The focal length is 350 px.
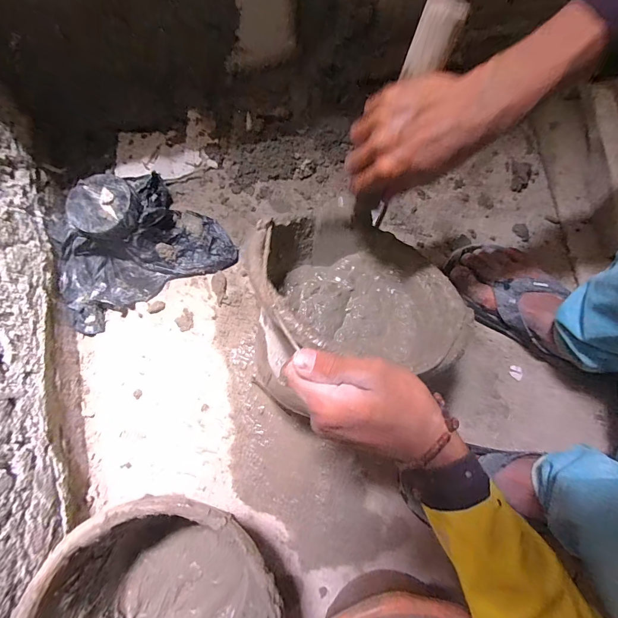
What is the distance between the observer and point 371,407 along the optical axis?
23.5 centimetres

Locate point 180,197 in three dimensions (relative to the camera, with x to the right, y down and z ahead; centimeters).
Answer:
(-20.6, -18.0, 56.8)

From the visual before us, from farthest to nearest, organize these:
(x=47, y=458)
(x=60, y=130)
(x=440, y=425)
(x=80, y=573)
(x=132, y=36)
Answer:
(x=60, y=130) > (x=132, y=36) > (x=47, y=458) > (x=80, y=573) > (x=440, y=425)

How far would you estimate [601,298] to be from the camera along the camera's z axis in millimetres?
355

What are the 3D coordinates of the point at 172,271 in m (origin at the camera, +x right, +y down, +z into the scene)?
(-0.211, -0.057, 0.542)

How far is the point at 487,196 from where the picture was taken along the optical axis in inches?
22.20

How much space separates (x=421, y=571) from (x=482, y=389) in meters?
0.25

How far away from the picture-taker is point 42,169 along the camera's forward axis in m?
0.54

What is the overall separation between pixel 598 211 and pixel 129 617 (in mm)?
847

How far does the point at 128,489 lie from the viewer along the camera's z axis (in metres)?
0.48

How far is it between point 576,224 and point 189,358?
626 millimetres

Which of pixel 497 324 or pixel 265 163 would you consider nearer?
pixel 497 324

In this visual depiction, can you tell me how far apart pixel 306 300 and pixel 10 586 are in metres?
0.41

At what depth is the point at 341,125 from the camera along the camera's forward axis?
576 mm

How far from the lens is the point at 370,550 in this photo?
47.1 cm

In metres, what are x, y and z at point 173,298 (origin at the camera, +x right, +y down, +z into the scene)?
(-0.209, -0.016, 0.543)

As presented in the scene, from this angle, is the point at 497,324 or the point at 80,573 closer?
the point at 80,573

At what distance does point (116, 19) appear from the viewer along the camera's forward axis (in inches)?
18.12

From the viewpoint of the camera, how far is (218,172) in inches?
22.96

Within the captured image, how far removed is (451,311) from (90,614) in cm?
51.2

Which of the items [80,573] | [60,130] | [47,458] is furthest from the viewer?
[60,130]

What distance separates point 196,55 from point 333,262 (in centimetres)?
38.1

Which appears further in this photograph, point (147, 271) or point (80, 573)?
point (147, 271)
